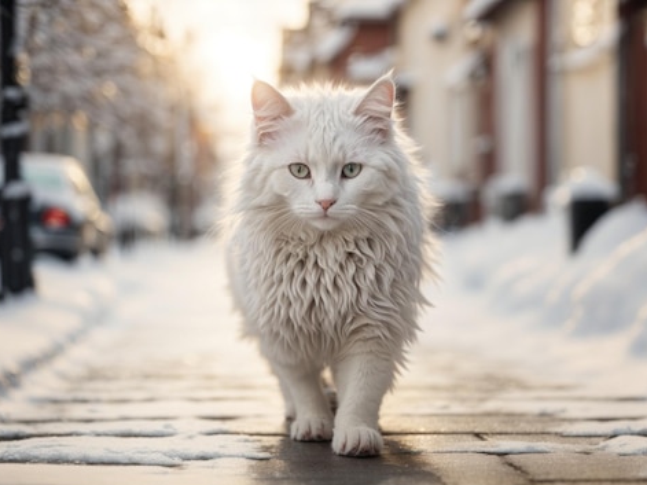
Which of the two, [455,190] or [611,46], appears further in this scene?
[455,190]

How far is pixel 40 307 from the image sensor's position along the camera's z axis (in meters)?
11.5

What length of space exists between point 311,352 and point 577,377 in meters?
3.09

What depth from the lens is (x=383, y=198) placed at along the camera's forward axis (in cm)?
513

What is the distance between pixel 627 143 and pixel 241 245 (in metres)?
9.97

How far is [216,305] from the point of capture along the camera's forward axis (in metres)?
15.1

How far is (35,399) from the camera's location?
6.98 metres

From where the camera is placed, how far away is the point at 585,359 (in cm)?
856

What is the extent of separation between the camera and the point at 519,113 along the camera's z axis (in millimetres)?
21421

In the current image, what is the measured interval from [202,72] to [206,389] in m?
51.5

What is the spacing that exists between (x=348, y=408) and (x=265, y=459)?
0.42m

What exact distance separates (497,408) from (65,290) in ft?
28.7

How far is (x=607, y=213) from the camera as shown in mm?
13466

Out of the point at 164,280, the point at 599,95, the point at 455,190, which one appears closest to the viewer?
the point at 599,95

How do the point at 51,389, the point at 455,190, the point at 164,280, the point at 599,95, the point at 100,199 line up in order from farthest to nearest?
1. the point at 100,199
2. the point at 455,190
3. the point at 164,280
4. the point at 599,95
5. the point at 51,389

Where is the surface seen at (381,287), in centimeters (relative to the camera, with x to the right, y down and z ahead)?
(26, 20, 528)

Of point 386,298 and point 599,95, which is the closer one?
point 386,298

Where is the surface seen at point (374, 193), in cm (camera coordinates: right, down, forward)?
(22, -21, 509)

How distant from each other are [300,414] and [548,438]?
1.14m

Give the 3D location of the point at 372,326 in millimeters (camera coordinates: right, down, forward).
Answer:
(221, 374, 5238)

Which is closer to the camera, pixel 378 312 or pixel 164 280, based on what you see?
pixel 378 312

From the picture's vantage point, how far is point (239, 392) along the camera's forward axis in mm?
7217

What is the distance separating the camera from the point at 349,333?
5272mm
